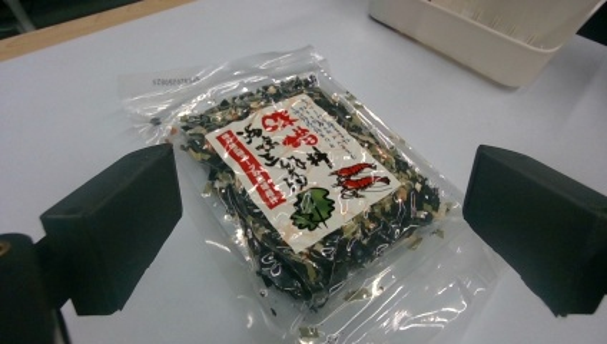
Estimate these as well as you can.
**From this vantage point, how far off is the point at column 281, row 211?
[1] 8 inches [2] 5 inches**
1

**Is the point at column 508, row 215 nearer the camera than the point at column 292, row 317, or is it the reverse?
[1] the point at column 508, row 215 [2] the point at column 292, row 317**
1

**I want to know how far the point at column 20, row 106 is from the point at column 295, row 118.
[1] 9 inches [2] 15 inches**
1

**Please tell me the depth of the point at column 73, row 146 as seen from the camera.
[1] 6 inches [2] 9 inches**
2

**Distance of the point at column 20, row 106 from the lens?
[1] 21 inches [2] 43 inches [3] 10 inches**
3

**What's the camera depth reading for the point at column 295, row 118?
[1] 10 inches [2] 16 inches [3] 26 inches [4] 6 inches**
1

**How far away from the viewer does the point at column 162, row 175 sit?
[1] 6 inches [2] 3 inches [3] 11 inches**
2

